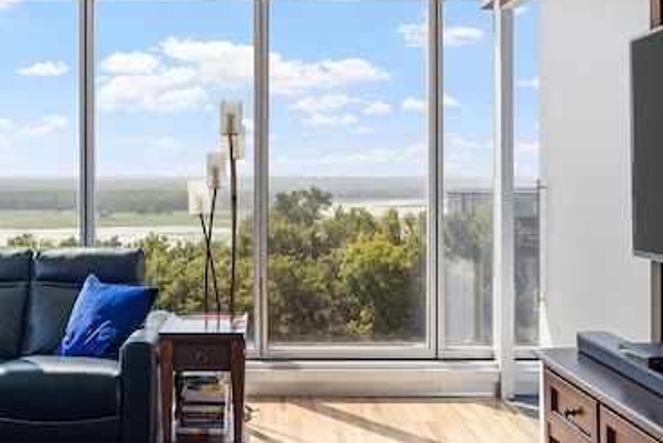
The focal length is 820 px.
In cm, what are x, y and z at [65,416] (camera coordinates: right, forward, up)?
(-121, 370, -89)

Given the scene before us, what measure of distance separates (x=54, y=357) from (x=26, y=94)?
2.00m

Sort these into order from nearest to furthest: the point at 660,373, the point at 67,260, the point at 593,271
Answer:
the point at 660,373
the point at 593,271
the point at 67,260

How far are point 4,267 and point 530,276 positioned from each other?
3.17 metres

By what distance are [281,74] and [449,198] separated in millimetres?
1350

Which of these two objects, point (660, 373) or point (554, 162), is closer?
point (660, 373)

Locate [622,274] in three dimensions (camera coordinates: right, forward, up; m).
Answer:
(1.13, 3.33, -0.21)

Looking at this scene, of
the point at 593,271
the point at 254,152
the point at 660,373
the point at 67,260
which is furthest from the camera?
the point at 254,152

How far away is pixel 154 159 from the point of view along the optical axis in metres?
5.27

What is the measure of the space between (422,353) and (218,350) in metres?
1.83

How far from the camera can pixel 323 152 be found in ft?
17.6

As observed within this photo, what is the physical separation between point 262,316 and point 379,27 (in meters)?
2.01

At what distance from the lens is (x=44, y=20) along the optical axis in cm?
515

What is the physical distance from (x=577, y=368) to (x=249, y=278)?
2959 mm

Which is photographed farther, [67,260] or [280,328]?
[280,328]

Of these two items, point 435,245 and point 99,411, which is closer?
point 99,411

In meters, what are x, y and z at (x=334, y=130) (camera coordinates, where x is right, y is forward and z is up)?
(0.01, 5.36, 0.59)

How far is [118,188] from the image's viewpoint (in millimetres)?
5235

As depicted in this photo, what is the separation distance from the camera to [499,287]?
17.1 ft

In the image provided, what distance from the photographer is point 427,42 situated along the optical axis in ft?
17.6

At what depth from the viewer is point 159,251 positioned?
5.27 metres

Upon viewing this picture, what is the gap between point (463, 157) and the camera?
17.7 feet

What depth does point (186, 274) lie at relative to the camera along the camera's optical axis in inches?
207
